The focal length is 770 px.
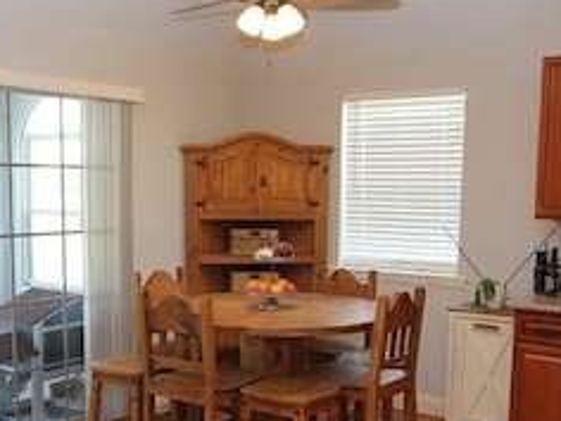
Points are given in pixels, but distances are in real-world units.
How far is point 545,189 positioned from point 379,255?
4.30ft

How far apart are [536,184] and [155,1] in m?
2.60

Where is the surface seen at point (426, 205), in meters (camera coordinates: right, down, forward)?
(0.96, -0.02, 5.14)

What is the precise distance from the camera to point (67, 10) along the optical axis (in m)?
4.44

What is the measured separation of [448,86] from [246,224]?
1.63 metres

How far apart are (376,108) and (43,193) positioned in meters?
2.30

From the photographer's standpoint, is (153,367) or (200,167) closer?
(153,367)

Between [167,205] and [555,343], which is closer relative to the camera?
[555,343]

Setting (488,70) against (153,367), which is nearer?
(153,367)

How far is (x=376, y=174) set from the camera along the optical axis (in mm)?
5328

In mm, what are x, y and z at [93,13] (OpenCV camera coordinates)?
(-1113, -1158, 4596)

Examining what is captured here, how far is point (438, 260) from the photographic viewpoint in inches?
201

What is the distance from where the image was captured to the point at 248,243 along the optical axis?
5.26 m

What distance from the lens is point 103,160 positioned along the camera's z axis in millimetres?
4705

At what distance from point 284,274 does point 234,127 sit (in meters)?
1.16

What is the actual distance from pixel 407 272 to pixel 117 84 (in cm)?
225

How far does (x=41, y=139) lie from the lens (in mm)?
4361

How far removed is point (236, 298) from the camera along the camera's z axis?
425 cm

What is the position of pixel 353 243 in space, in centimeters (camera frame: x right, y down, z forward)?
(50, 25, 544)

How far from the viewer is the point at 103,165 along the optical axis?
471 centimetres

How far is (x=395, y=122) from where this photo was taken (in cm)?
524
